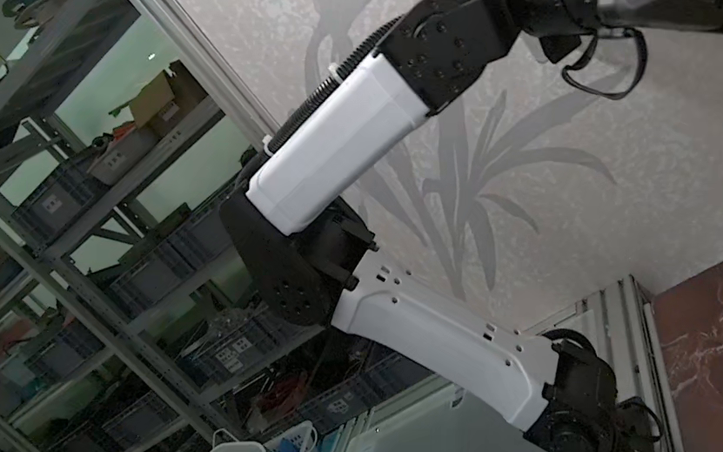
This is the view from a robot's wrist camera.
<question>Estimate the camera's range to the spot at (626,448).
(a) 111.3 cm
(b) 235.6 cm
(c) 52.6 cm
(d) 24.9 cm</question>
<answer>c</answer>
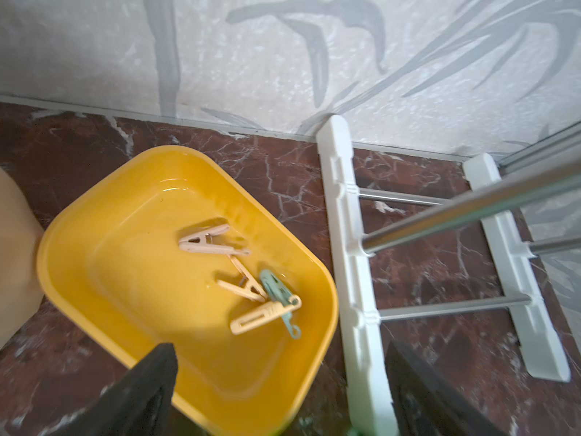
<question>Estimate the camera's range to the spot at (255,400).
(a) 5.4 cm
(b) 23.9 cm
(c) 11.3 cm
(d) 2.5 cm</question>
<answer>b</answer>
